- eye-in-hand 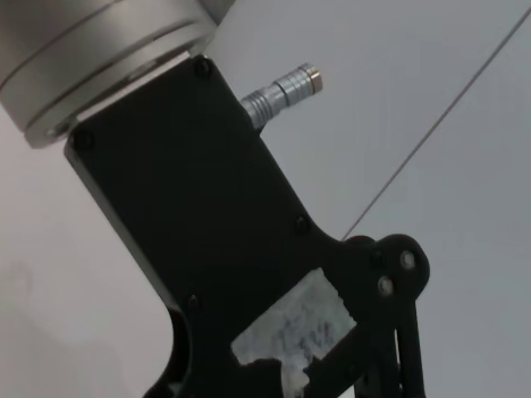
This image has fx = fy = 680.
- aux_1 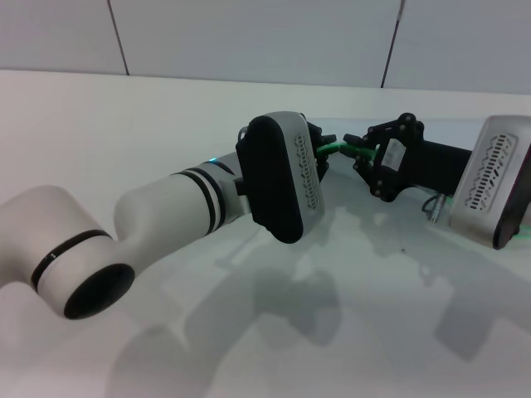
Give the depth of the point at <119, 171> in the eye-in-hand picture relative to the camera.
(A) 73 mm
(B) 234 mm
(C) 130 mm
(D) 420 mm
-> C
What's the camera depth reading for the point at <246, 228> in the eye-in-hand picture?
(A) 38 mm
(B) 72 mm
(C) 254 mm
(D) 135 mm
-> D
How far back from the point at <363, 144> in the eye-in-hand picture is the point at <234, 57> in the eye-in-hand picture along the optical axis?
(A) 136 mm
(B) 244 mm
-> B
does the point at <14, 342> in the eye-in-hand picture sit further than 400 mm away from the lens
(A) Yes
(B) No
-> B
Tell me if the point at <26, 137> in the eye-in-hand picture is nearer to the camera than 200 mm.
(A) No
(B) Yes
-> B
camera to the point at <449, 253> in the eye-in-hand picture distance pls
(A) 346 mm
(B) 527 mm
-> B
